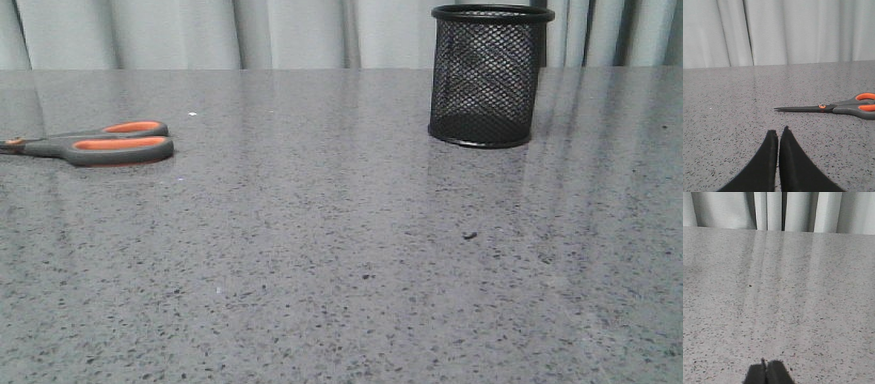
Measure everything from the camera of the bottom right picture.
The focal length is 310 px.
Depth estimate for pixel (758, 208), please.
The distance between the lens and pixel (758, 208) is 591 millimetres.
From where this photo was taken, how far away is pixel (724, 284)?
Looking through the camera, pixel (724, 284) is about 363 millimetres away.
How far off is pixel (699, 300) from pixel (768, 333)?
Straight-line distance, pixel (768, 333) to pixel (699, 300): 90 millimetres.
camera to pixel (699, 300) longer than camera to pixel (736, 281)?
no
Which is further into the scene, pixel (754, 301) or pixel (768, 333)?
Of pixel (754, 301) and pixel (768, 333), the one sitting further away is pixel (754, 301).
Is pixel (691, 336) out past 500 millimetres from the camera?
no
